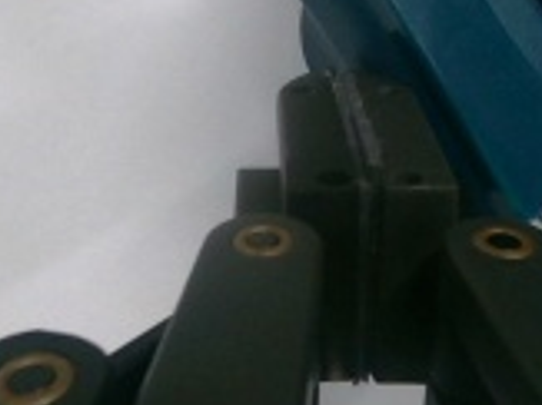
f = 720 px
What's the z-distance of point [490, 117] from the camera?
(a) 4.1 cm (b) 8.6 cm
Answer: b
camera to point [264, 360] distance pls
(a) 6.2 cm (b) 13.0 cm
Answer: a
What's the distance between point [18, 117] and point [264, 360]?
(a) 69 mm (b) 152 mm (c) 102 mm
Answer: c
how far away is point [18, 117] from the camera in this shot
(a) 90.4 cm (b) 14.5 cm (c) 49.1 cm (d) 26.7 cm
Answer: b
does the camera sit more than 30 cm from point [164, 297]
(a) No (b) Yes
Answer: a
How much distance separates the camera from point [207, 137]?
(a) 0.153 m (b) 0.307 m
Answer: a
